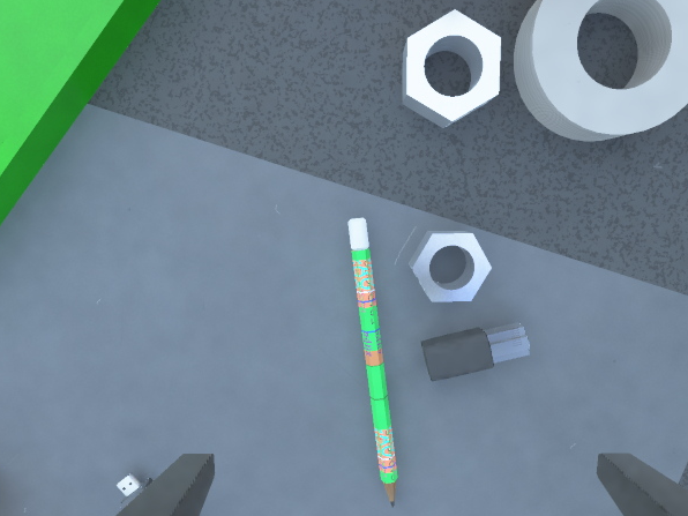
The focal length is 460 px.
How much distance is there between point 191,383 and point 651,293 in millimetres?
192

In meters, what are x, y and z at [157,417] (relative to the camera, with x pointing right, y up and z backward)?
(-0.079, -0.067, -0.196)

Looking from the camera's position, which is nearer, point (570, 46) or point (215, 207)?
point (570, 46)

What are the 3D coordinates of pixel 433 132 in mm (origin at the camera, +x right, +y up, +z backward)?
(35, 49, -178)

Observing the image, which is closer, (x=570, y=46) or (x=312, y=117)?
(x=570, y=46)

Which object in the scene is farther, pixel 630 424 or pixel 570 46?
pixel 630 424

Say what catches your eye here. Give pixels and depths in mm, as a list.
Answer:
- nut (469,275): 175 mm
- pencil (373,353): 183 mm
- plug (473,350): 174 mm

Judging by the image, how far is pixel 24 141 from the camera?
166 mm

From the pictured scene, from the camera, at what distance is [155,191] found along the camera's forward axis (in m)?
0.184

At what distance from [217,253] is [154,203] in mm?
31

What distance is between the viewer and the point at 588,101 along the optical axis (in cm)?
15.7

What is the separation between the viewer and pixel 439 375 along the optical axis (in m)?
0.176

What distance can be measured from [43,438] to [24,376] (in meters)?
0.028

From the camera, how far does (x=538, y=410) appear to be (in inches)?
7.52

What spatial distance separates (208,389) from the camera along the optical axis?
0.194 metres

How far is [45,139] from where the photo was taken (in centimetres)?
17.4

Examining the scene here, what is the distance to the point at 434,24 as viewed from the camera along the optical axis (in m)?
0.157

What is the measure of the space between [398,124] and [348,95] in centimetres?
2.2
